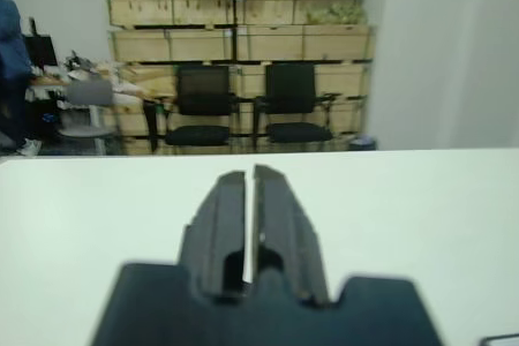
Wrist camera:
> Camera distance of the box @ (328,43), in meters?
About 2.646 m from the camera.
